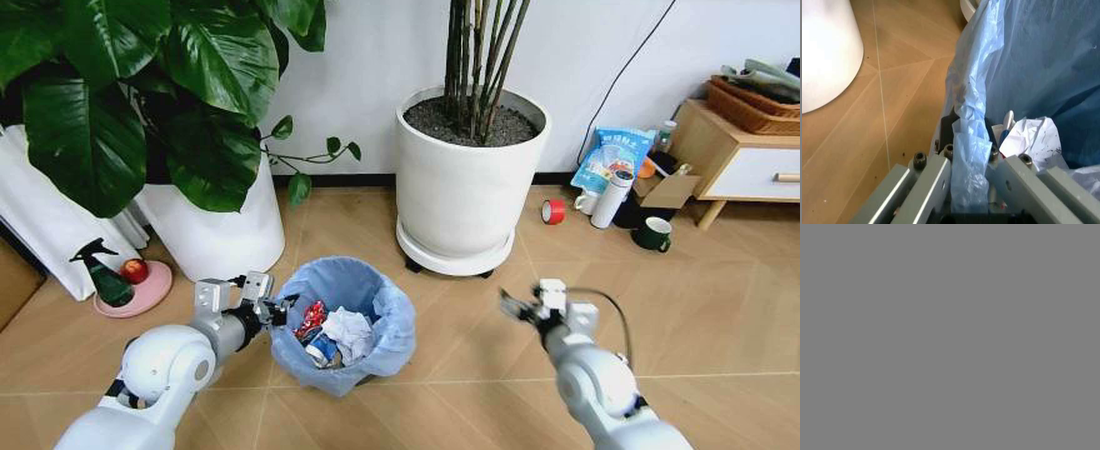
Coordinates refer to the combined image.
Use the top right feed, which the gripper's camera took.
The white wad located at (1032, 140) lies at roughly 18.2 cm from the camera.
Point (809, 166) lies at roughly 40.2 cm from the camera.
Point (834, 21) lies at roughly 38.7 cm from the camera.
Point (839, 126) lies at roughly 45.1 cm from the camera.
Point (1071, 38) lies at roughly 15.7 cm from the camera.
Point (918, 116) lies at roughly 49.7 cm from the camera.
